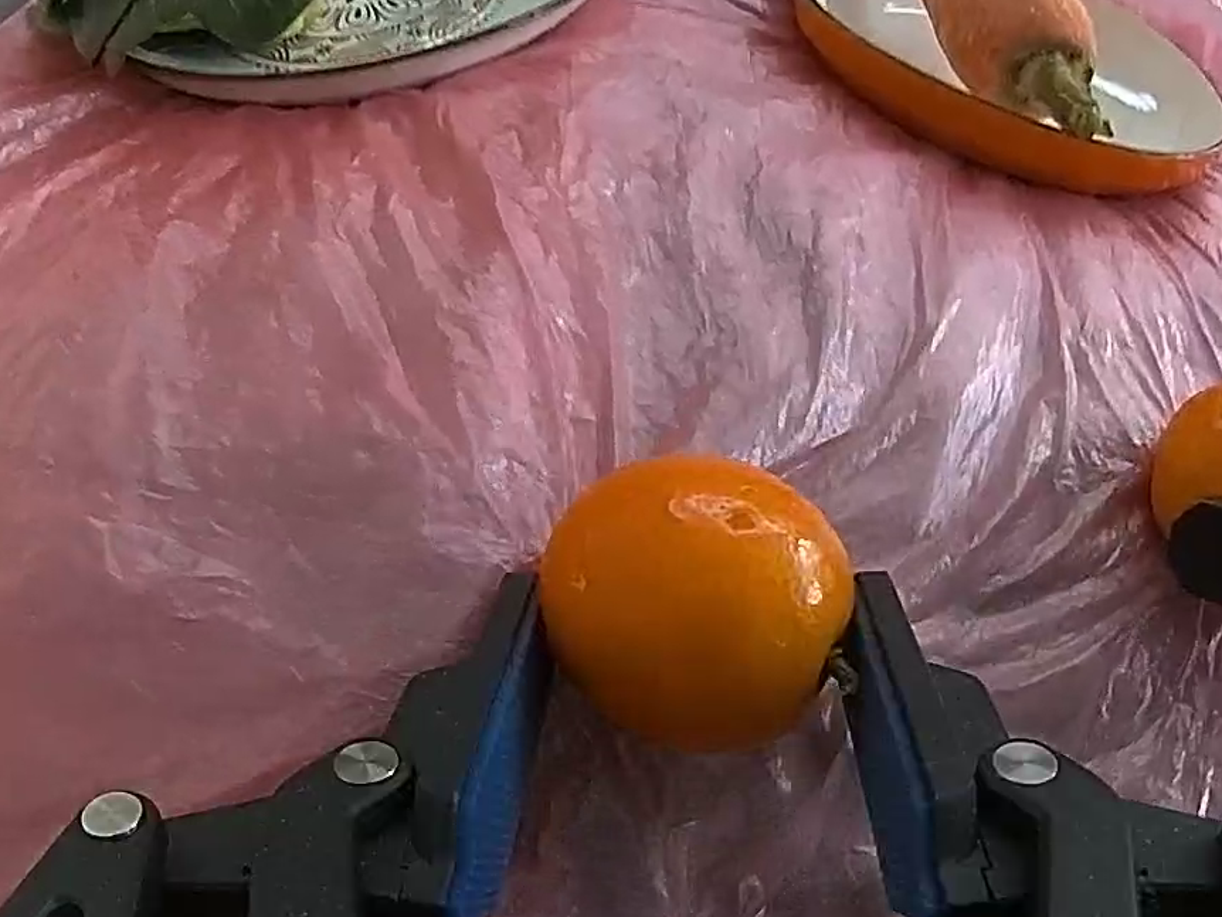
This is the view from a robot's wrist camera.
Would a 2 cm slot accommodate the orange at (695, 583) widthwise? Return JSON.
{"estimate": false}
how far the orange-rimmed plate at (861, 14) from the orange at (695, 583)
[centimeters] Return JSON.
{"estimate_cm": 23.0}
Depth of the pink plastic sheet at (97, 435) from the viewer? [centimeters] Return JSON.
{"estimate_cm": 11.8}
